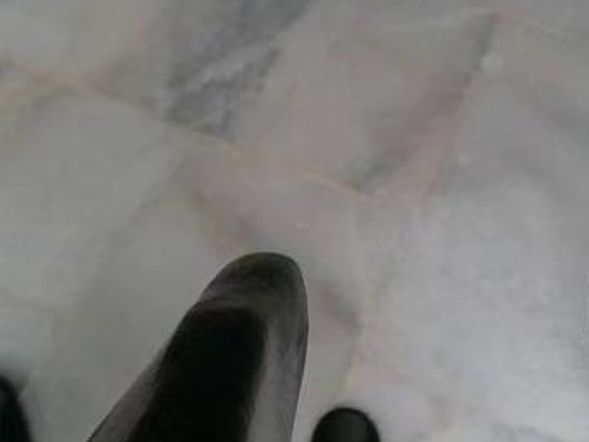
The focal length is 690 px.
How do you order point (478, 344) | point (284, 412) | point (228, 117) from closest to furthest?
point (284, 412) < point (478, 344) < point (228, 117)

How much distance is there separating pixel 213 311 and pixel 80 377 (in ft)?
2.242

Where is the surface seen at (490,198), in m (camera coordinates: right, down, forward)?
(0.200, -0.023, 0.681)

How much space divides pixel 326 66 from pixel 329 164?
111 millimetres

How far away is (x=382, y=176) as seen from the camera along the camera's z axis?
704 mm

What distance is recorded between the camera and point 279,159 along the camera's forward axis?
0.726 metres

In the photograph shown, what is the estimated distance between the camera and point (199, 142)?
0.744 m

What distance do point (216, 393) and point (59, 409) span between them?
70.3 centimetres

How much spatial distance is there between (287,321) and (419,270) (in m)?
0.605

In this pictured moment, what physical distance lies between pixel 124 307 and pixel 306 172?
0.234 m

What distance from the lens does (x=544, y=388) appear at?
63.6 centimetres

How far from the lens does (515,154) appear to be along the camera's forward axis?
688 mm

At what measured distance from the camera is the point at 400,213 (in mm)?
692

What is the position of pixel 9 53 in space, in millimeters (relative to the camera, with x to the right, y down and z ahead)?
(-321, -190, 801)

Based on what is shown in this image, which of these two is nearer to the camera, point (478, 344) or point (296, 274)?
point (296, 274)

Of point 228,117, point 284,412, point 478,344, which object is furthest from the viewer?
point 228,117

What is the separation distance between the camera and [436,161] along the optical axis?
0.699m

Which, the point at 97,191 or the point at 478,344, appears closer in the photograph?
the point at 478,344

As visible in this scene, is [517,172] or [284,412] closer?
[284,412]

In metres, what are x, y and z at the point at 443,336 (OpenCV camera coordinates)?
(0.147, 0.114, 0.659)

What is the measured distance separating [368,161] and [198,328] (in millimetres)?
649

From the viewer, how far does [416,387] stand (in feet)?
2.142

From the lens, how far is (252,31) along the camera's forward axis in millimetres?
763
